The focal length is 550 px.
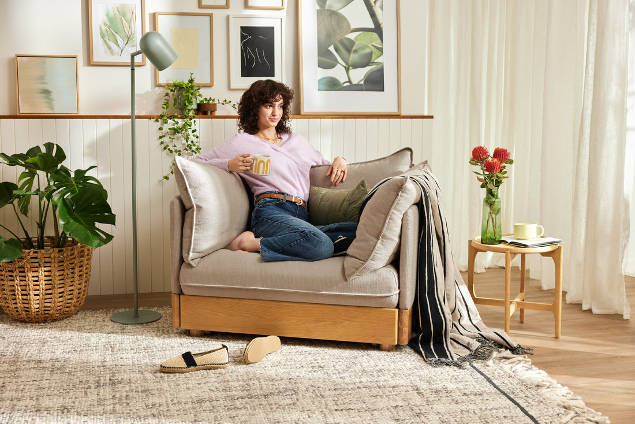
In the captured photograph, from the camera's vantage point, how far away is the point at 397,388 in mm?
1956

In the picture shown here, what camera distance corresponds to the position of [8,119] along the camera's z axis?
10.2 feet

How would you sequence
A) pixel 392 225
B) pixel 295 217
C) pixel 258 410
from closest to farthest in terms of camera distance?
1. pixel 258 410
2. pixel 392 225
3. pixel 295 217

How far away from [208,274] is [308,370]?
0.62 metres

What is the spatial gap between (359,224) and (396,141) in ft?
4.12

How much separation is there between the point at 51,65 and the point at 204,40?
882 millimetres

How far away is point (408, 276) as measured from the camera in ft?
7.52

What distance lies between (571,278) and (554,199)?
20.1 inches

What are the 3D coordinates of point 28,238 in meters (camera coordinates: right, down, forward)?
(-1.45, 0.13, 2.78)

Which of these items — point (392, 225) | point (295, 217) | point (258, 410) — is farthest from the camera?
point (295, 217)

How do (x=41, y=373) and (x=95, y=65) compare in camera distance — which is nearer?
(x=41, y=373)

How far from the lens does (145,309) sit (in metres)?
2.95

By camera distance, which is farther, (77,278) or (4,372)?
(77,278)

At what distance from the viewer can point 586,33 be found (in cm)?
353

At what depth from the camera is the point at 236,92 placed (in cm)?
343

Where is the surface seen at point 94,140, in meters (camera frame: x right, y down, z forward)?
(-1.28, -0.41, 3.18)

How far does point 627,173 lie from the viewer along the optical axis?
10.2 feet

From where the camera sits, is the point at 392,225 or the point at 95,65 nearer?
the point at 392,225

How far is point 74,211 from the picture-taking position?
261 cm

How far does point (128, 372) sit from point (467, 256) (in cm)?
274

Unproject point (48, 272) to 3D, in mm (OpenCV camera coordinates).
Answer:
(-1296, 294, 2676)

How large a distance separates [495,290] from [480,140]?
1128 millimetres

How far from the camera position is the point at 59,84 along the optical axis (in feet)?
10.5
